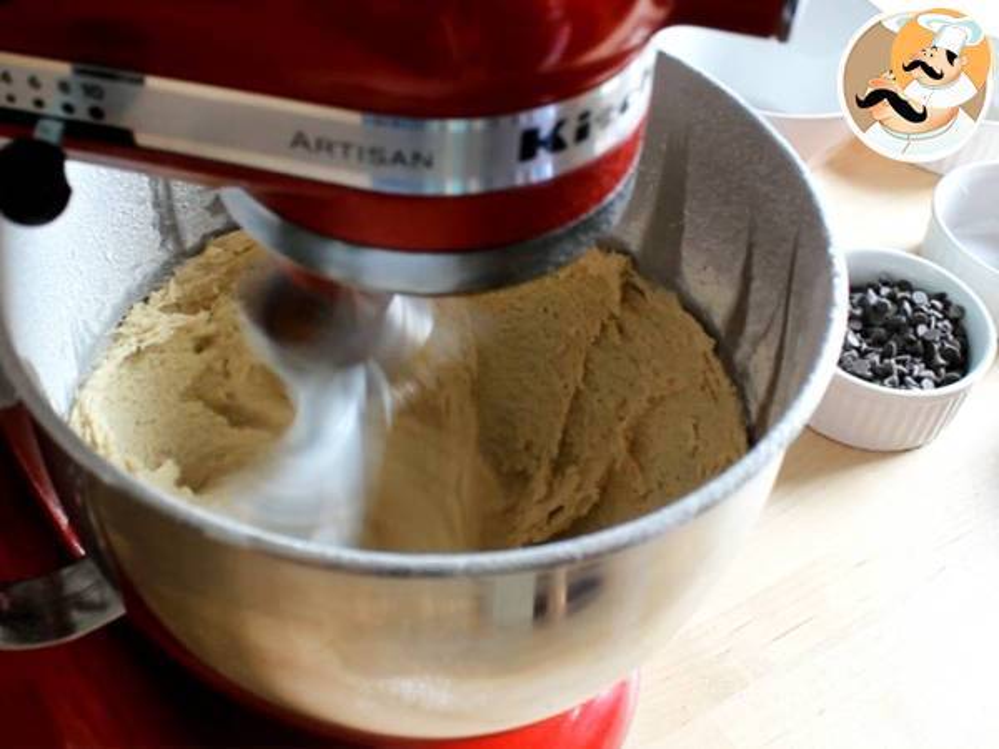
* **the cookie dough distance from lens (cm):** 70
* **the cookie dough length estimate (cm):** 22
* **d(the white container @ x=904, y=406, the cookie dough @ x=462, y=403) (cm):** 17
